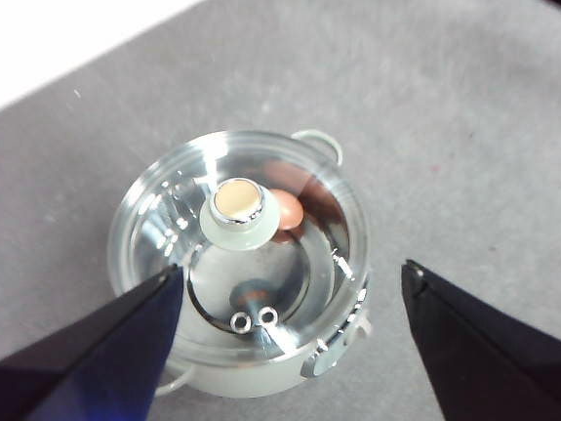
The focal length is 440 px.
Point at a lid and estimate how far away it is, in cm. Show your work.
Position in the image: (258, 215)
Edge pixels: (108, 248), (366, 248)
Size in pixels = 366 - 108 = 258 px
Real size ≈ 23.6 cm
Distance = focal length * real size / size in pixels = 440 * 23.6 / 258 = 40.2 cm
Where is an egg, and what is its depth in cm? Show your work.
Position in the image: (292, 213)
Edge pixels: (285, 191), (292, 227)
Size in pixels = sqrt((292 - 285)^2 + (227 - 191)^2) = 37 px
Real size ≈ 4.2 cm
Distance = focal length * real size / size in pixels = 440 * 4.2 / 37 = 49.9 cm
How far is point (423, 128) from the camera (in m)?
0.672
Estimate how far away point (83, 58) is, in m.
0.735
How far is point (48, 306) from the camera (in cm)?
51.3
